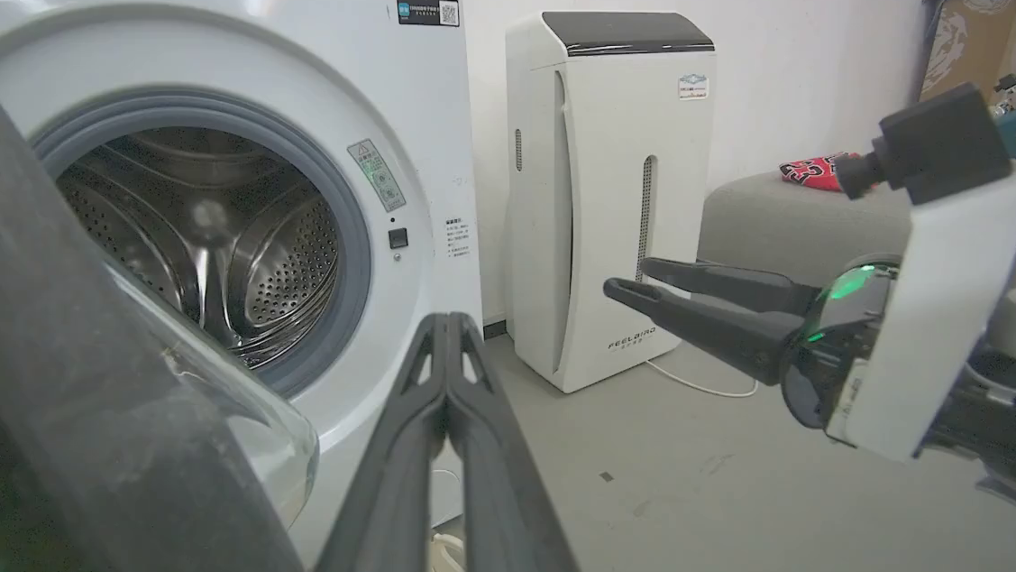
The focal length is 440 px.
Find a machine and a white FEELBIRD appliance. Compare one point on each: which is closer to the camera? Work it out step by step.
Machine: pixel (425, 121), depth ≈ 45.8 cm
White FEELBIRD appliance: pixel (613, 184), depth ≈ 79.9 cm
Comparison: 45.8 < 79.9
Closer: machine
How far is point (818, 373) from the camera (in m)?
0.190
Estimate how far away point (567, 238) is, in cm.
84.9
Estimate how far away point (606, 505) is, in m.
0.716
